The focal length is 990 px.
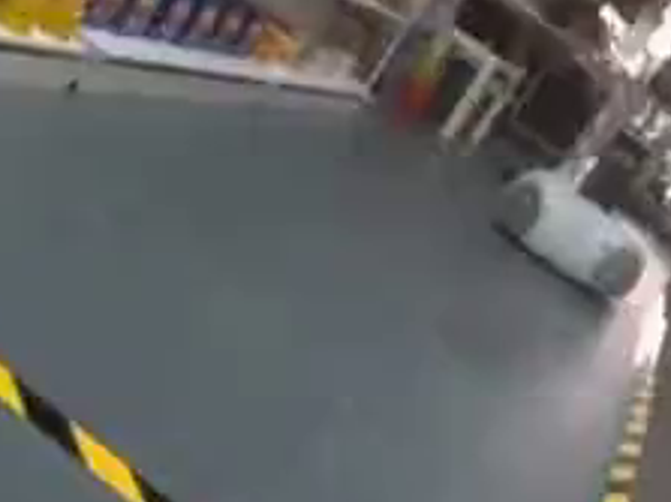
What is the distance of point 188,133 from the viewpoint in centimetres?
235.0

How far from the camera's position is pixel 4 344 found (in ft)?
3.927

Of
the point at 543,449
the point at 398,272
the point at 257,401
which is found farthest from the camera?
the point at 398,272

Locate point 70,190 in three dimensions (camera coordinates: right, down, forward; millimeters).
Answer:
(-433, -98, 1687)

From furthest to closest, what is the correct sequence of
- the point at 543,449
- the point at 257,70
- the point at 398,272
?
the point at 257,70
the point at 398,272
the point at 543,449

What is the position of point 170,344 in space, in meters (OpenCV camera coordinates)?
(-0.229, 0.133, 1.413)

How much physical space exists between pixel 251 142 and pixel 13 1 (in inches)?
31.12

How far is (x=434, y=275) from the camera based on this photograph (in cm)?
247.4

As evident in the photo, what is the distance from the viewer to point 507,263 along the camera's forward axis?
3061 mm

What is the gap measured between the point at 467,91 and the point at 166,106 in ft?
8.607

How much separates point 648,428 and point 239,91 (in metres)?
1.527

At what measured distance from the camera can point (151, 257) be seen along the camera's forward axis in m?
1.638

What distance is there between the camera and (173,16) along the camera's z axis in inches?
98.31

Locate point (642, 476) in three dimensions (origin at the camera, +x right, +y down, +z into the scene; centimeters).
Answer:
(66.6, 48.8, 204.9)

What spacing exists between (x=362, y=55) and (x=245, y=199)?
194.7 cm

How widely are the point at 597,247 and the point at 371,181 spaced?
0.933 metres

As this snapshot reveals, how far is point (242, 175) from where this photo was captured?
2285mm

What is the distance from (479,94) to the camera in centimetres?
484.9

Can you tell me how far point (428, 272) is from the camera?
2.465 m

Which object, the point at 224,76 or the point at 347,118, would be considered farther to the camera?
the point at 347,118

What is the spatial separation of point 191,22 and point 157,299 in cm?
125.6

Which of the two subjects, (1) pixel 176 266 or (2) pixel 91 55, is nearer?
(1) pixel 176 266

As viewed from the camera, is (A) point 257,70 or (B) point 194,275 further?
(A) point 257,70
